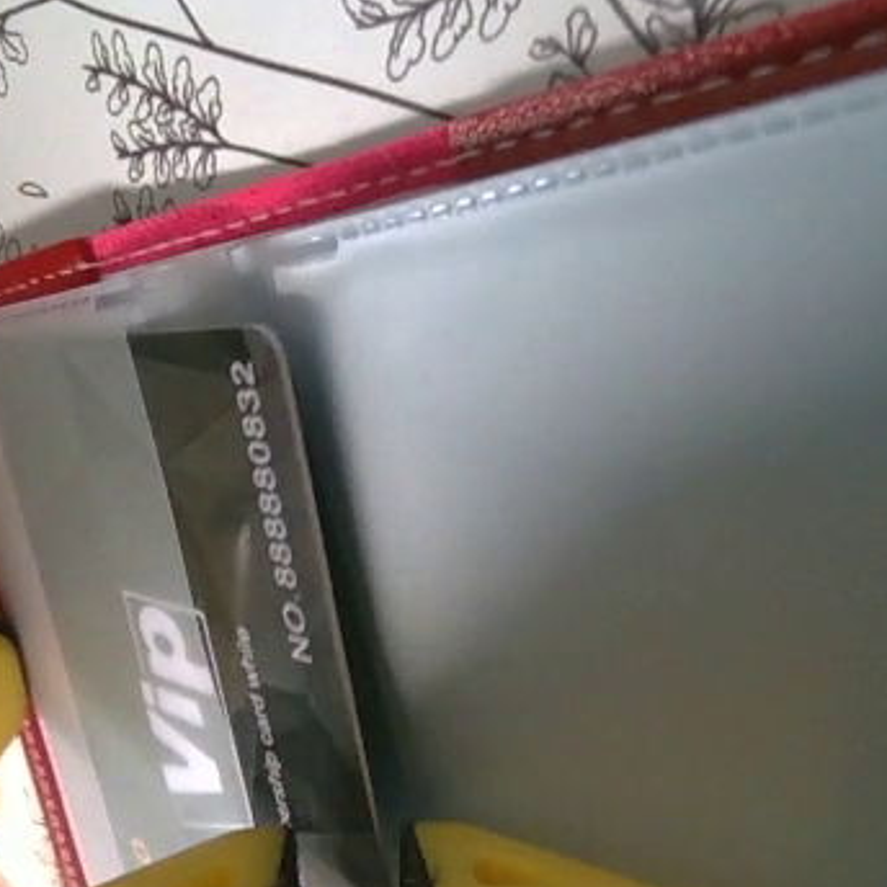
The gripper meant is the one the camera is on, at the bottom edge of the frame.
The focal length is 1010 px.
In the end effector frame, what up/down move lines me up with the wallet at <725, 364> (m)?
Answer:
0.051 up
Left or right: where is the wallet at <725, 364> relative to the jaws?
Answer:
right
